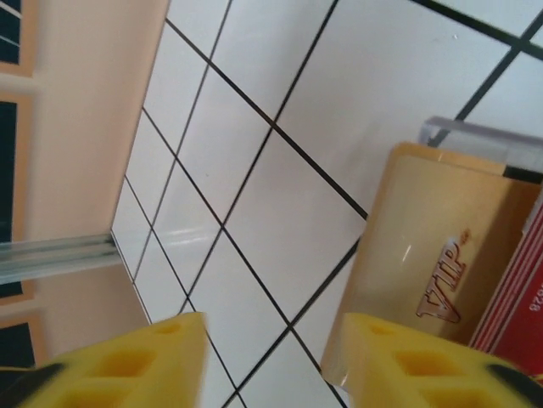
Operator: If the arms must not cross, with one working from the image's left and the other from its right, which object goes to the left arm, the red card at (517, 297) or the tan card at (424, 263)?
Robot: the tan card
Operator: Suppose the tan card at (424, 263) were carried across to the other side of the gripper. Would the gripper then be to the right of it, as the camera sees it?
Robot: yes
